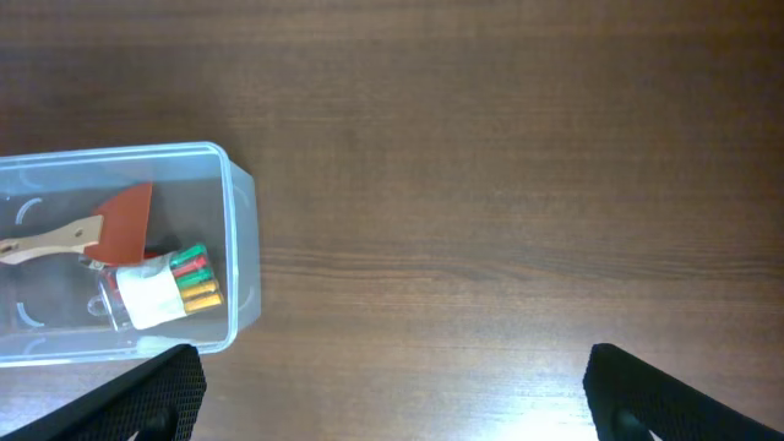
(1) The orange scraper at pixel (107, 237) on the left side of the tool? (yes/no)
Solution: Yes
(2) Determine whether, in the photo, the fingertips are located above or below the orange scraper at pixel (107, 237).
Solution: Below
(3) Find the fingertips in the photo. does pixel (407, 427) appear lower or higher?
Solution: Lower
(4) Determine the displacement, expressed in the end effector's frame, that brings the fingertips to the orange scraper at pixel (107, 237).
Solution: Left: 30.2 centimeters, down: 12.1 centimeters, forward: 30.0 centimeters
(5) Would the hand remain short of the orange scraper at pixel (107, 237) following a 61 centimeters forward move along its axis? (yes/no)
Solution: No
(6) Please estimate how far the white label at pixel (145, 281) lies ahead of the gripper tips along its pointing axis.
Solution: About 26.1 centimeters
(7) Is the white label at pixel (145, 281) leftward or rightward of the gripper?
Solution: Left
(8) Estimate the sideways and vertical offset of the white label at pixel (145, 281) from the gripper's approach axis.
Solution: Left: 24.6 centimeters, down: 15.0 centimeters
